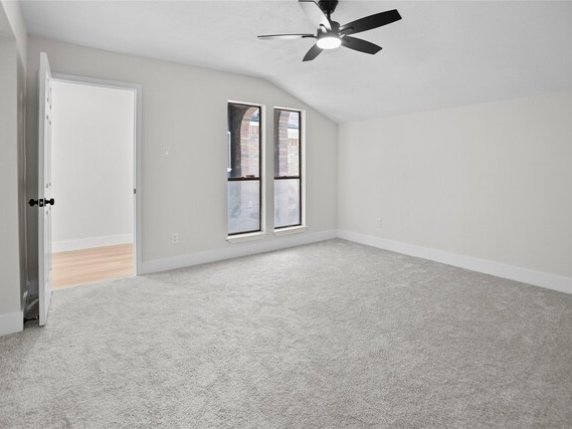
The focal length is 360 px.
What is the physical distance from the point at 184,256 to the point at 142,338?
6.01ft

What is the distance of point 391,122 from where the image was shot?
5.11m

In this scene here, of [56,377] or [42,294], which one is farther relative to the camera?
[42,294]

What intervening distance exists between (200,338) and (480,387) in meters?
1.74

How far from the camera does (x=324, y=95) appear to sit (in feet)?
16.2

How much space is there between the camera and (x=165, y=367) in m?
2.16

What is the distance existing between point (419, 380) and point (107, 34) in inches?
146

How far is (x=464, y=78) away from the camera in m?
3.65

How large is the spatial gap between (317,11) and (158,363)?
2.50 m

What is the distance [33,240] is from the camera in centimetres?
333

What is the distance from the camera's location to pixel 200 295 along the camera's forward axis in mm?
3349

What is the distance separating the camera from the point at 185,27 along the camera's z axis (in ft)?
10.4

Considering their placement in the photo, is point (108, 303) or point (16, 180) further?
point (108, 303)

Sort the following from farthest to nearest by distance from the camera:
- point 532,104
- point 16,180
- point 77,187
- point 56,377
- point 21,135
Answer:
point 77,187
point 532,104
point 21,135
point 16,180
point 56,377

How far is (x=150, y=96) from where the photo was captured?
13.0 ft

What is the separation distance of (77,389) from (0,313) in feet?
3.52

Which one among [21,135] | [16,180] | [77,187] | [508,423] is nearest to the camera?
[508,423]

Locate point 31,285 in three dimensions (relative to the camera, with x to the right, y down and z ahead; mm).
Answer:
(-2308, 648, 3243)

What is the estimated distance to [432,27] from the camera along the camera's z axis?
2.94 m

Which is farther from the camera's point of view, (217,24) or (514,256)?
(514,256)

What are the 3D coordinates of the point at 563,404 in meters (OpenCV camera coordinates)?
(1.39, 0.96, 1.86)

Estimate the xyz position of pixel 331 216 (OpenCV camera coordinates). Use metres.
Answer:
(0.74, 0.03, 5.95)

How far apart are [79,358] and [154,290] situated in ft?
4.09
